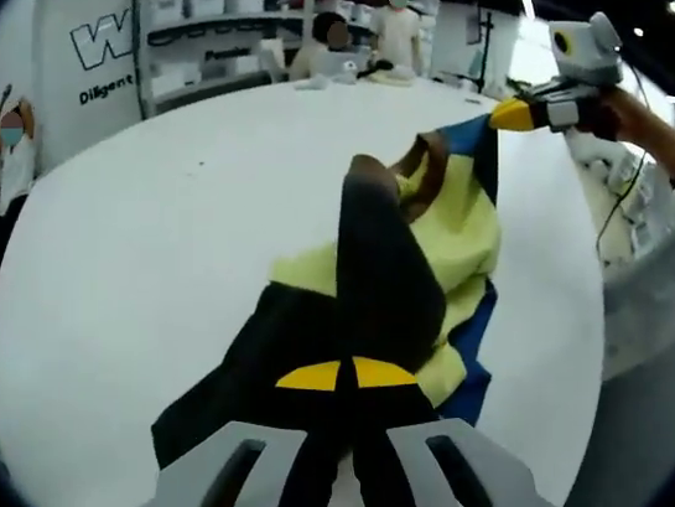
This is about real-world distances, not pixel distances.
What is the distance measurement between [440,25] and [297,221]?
5487mm

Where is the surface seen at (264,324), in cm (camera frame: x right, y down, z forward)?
(-5.0, 4.9, 17.2)

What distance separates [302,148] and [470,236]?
1.062 feet

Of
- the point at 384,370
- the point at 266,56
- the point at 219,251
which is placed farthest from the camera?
the point at 266,56

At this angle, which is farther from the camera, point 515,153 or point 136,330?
point 515,153

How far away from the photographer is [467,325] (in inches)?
6.98

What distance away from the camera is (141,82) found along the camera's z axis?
1411 mm

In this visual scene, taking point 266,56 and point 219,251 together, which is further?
point 266,56

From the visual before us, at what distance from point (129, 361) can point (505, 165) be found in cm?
64.9

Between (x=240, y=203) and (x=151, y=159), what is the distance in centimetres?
29.1

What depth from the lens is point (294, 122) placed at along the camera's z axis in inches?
20.46

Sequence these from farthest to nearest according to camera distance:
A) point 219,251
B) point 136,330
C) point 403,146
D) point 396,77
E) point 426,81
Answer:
point 426,81 → point 396,77 → point 403,146 → point 219,251 → point 136,330

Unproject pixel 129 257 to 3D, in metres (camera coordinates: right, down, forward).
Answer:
(-0.225, 0.007, 0.219)

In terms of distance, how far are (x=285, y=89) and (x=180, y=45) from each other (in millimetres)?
1872

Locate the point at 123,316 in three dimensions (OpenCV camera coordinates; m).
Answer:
(-0.189, 0.059, 0.171)

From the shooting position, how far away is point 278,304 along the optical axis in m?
0.179

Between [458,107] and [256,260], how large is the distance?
100.3 cm

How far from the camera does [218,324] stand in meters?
0.181

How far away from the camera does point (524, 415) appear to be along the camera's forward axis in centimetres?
13.0

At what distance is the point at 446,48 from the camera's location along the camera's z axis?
133.78 inches

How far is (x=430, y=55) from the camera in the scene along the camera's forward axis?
142.84 inches

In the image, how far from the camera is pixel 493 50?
3.298 meters

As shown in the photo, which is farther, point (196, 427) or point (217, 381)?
point (217, 381)
